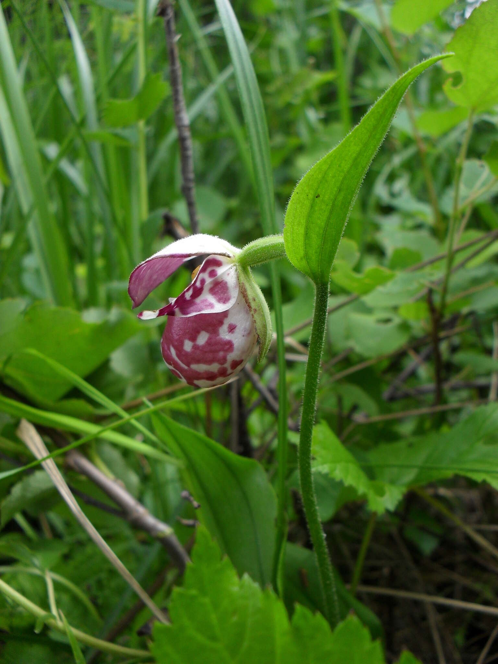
Q1. width of the spotted lady's slipper flower seen at (205,311), in centimetres? A rough figure will do. Write numbers in words.
A1. Three centimetres

Q2. How long is the dead stick on ground seen at (78,513) please, in centimetres? A rough figure will do. Write numbers in words.
A2. Six centimetres

